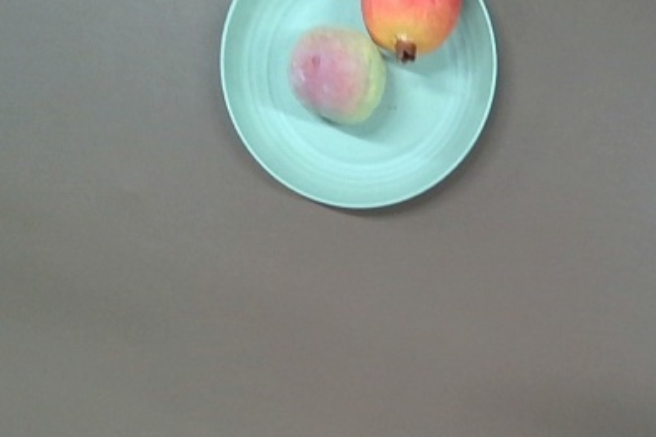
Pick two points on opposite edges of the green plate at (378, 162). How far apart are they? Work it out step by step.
Real size ≈ 22.7 cm
Opposite edges: (221, 63), (496, 63)
Apparent size = 496 - 221 = 275 px
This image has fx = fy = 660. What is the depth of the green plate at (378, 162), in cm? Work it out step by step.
Distance = focal length × real size / apparent size = 660 × 22.7 / 275 = 54.5 cm
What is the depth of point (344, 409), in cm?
61.3
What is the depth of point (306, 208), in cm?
58.1
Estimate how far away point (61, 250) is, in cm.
60.3
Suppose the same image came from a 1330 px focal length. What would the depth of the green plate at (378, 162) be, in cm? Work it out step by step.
Distance = focal length × real size / apparent size = 1330 × 22.7 / 275 = 109.8 cm
